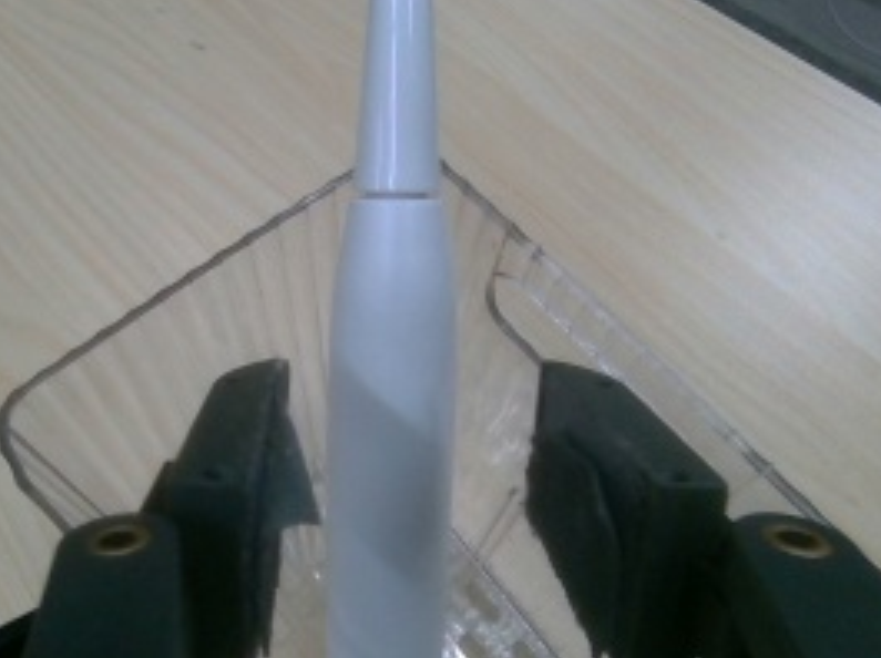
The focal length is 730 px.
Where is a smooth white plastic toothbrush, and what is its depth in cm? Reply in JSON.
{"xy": [390, 314], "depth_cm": 10.5}
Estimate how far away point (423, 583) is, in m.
0.129
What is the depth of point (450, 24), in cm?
33.2
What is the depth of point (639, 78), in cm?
31.6
